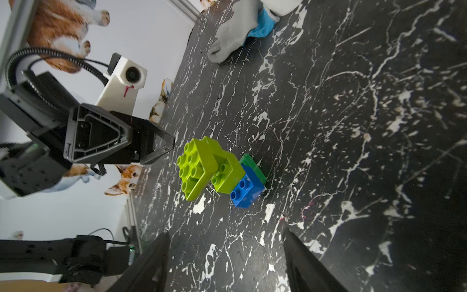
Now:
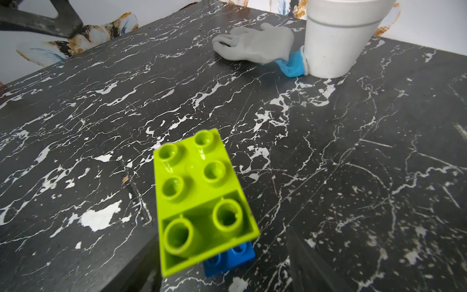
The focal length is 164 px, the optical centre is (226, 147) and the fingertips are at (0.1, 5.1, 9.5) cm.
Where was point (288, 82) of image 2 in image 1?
[267, 41]
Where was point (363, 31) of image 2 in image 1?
out of view
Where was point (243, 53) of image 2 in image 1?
[226, 50]
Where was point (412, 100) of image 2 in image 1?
out of view
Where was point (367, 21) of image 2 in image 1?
out of view
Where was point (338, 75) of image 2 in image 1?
out of view
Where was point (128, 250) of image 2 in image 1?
[216, 215]
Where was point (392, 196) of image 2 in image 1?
[373, 80]
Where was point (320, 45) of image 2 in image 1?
out of view
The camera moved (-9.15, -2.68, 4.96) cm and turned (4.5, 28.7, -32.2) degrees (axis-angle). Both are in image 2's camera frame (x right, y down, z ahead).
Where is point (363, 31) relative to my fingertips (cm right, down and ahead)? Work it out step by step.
Match in image 1: out of view, so can't triangulate
Estimated depth ~ 18.4 cm
Right of the camera ~ 15.3 cm
Down from the camera ~ -12.1 cm
From the fingertips = (right, down, depth) - fingertips = (15.3, -12.1, 18.4) - (0.1, 5.1, 9.5) = (15.2, -17.2, 8.9) cm
Would the fingertips close on that exact spot? no
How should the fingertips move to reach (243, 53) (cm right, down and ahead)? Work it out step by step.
Match in image 1: (226, 50)
Lens distortion: small, but non-square pixels can throw off triangulation
Estimated depth ~ 26.7 cm
Right of the camera ~ 2.8 cm
Down from the camera ~ -14.3 cm
From the fingertips = (right, down, depth) - fingertips = (2.8, -14.3, 26.7) - (0.1, 5.1, 9.5) = (2.7, -19.4, 17.2) cm
Would the fingertips close on that exact spot? no
